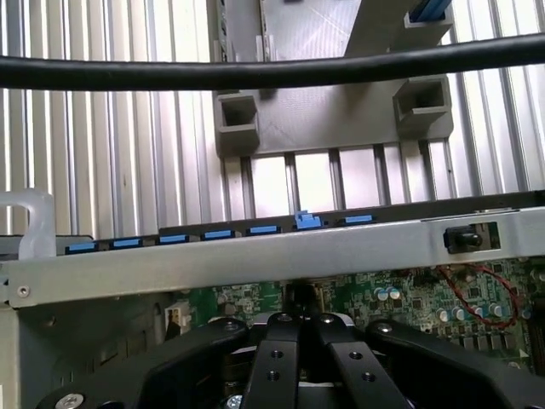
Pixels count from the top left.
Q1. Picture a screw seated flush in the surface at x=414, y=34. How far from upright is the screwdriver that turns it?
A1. Approx. 86 degrees

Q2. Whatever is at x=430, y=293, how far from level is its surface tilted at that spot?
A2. Approx. 1 degree

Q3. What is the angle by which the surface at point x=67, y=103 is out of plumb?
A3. Approx. 90 degrees

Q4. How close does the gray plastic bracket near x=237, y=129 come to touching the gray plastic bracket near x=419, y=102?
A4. Approx. 12cm

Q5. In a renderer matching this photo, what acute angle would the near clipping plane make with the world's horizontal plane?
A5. Approx. 6 degrees

